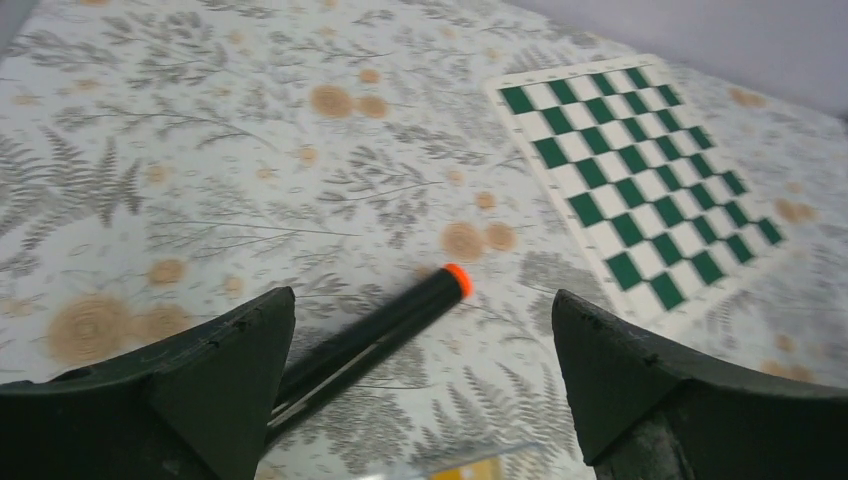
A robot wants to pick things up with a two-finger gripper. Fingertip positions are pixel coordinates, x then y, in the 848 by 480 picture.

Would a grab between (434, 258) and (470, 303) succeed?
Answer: No

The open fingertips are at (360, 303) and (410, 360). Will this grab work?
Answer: Yes

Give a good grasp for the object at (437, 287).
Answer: [[350, 311], [394, 373]]

